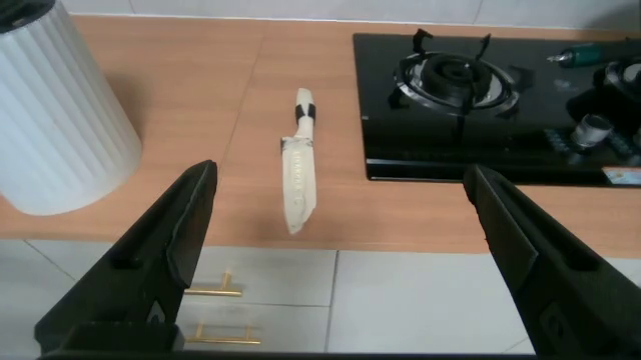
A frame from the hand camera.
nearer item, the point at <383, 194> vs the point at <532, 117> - The point at <383, 194>.
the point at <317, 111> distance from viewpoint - 52 cm.
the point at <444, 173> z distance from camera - 45 cm.
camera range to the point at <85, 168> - 37 cm.
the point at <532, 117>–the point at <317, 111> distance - 35 cm.
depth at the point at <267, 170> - 44 cm.
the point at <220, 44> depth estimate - 64 cm.
